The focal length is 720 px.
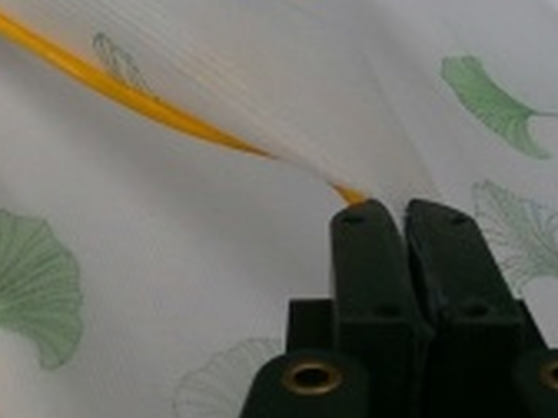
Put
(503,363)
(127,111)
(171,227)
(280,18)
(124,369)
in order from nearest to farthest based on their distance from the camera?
(503,363), (124,369), (171,227), (127,111), (280,18)

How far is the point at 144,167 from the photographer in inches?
8.51

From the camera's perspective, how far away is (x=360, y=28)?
0.269 meters

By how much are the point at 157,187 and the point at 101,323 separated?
0.044 m

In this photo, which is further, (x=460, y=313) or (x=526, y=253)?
(x=526, y=253)

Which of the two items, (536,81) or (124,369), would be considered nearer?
(124,369)

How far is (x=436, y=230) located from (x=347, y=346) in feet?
0.097

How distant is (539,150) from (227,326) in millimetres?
130

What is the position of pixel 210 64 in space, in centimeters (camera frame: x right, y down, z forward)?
(-2.1, -4.6, 23.1)

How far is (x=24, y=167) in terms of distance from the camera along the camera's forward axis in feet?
0.695

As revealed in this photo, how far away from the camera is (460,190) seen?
23.4cm

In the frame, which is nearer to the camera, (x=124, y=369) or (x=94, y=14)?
(x=124, y=369)

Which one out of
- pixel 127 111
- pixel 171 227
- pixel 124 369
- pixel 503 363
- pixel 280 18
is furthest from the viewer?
pixel 280 18

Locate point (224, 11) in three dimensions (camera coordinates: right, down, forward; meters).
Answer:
(-0.018, -0.066, 0.244)

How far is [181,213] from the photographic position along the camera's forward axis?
0.209 m

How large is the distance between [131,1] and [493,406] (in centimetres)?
19.4

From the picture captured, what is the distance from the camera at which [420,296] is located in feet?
0.295

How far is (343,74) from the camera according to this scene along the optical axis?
0.248 meters

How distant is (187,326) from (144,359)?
0.046 feet

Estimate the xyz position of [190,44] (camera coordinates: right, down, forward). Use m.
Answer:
(-0.027, -0.052, 0.232)

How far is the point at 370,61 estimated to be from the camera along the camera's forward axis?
259 mm

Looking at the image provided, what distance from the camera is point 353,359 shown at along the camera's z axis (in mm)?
73

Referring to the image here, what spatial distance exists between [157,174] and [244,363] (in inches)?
2.47
